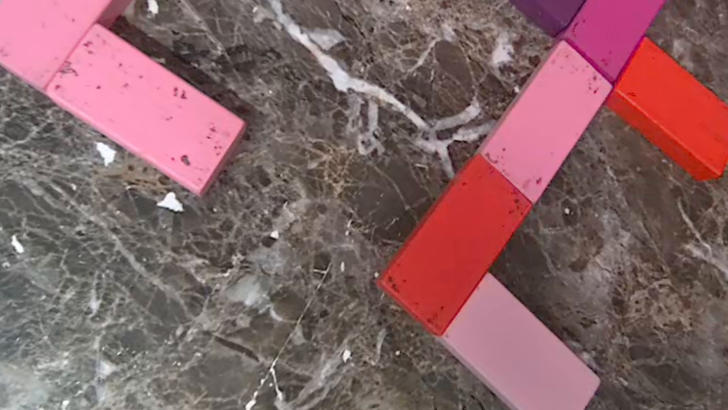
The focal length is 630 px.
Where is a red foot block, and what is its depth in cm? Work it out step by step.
Location: (474, 217)
Opposite edges: (408, 310), (503, 176)
Size in the image = √((503 - 408)² + (310 - 176)²) = 164 px
True size ≈ 6.0 cm
Distance = focal length · true size / size in the image = 630 · 6.0 / 164 = 23.0 cm
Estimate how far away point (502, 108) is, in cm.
27.0
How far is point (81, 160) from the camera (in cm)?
22.7
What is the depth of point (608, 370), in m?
0.263
